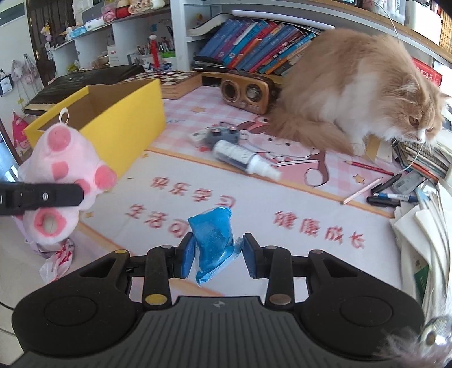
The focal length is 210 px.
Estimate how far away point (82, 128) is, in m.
0.23
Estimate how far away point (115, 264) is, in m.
0.07
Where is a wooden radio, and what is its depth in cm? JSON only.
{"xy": [248, 92], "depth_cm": 45.1}
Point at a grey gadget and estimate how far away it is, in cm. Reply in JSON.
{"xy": [223, 136], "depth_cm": 35.5}
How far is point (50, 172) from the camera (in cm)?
12.3
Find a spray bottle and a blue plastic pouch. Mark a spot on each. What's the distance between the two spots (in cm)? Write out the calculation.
Spray bottle: at (245, 160), depth ~ 31.7 cm
Blue plastic pouch: at (215, 241), depth ~ 13.1 cm
Offset across the image ~ 8.7 cm
Depth offset = 31.7 - 13.1 = 18.6 cm
Straight-line distance = sqrt(offset across the image**2 + depth offset**2) = sqrt(8.7**2 + 18.6**2) = 20.5 cm
